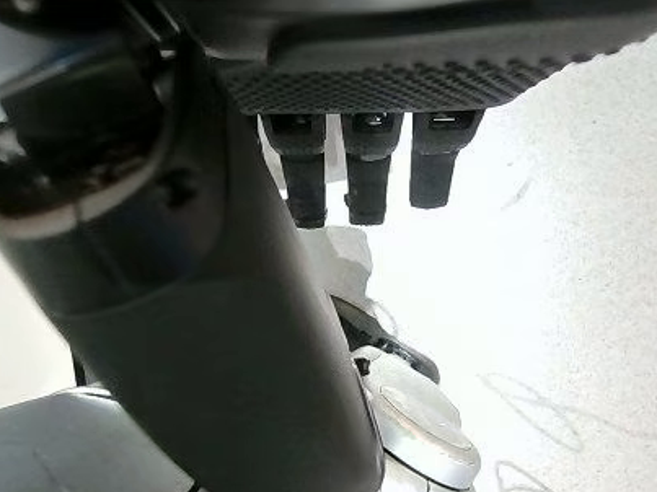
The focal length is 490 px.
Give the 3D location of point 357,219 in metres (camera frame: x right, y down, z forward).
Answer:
(0.010, -0.009, 0.172)

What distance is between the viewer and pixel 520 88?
0.08m

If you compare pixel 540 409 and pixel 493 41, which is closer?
pixel 493 41

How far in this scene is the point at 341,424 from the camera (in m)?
0.09

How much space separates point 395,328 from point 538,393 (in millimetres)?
214

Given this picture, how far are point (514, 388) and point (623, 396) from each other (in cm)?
14.0

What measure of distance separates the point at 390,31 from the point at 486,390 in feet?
2.23

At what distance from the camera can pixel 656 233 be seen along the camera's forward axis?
656mm

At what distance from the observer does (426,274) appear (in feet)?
2.26

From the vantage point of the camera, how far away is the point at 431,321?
26.84 inches

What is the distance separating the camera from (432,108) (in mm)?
90

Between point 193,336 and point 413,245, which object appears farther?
point 413,245

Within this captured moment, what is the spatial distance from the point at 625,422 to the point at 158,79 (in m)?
0.76

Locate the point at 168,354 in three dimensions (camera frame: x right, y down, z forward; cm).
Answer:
(-2.0, 1.4, 6.0)

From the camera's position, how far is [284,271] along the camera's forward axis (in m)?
0.07

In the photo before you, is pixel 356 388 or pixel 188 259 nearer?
pixel 188 259

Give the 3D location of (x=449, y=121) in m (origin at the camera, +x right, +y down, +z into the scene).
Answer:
(0.028, -0.028, 0.117)

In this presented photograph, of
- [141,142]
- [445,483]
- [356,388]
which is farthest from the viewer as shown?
[445,483]

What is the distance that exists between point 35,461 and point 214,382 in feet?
0.23

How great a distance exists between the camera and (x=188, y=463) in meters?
0.08

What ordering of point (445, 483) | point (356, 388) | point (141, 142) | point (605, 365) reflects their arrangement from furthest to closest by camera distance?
point (605, 365) → point (445, 483) → point (356, 388) → point (141, 142)

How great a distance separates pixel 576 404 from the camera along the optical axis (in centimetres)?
64.4

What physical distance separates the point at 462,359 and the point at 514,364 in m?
0.07
